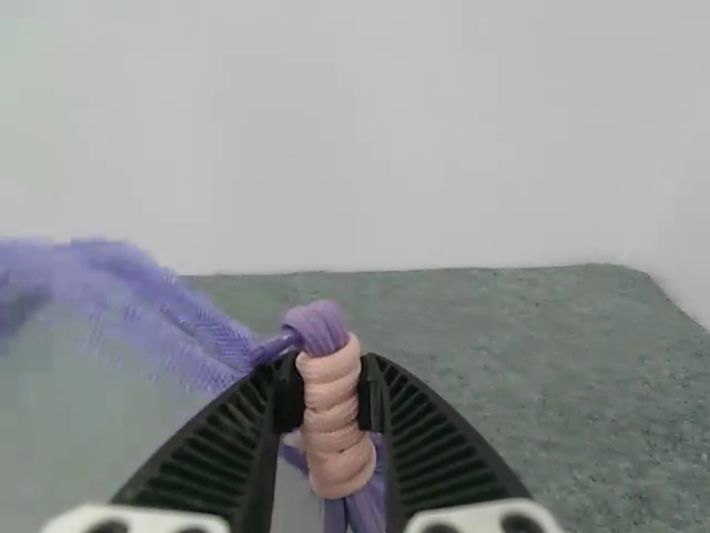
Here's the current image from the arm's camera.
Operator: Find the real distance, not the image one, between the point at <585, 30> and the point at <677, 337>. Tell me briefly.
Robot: My estimate is 330 mm.
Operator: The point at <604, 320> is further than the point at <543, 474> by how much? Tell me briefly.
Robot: The gap is 192 mm.
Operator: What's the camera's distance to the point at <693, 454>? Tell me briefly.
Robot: The camera is 385 mm from the point at <693, 454>.
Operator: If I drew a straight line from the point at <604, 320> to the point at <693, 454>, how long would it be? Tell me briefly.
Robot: Around 182 mm.
